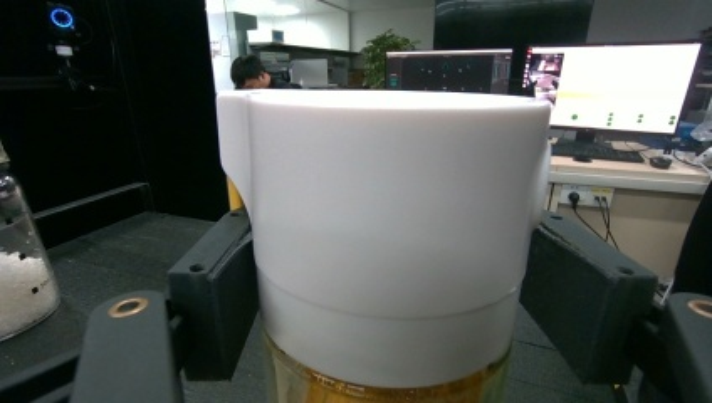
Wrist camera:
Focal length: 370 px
<question>How far is the grain jar at (x=20, y=269) located from the white lid at (x=387, y=234)?</question>
<answer>21.8 cm.</answer>
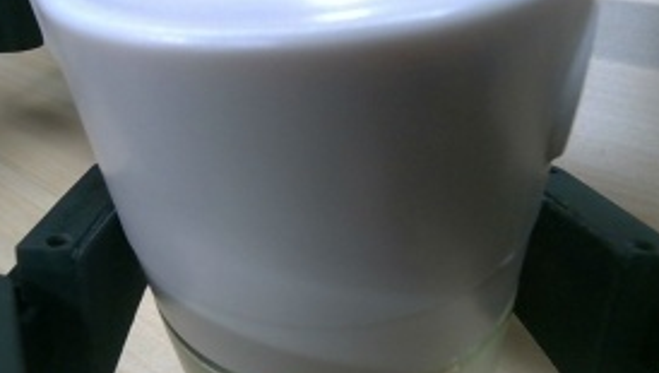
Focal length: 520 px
<question>How far is the spot at (x=58, y=119) located from the spot at (x=25, y=63)?</question>
<answer>8.3 cm.</answer>
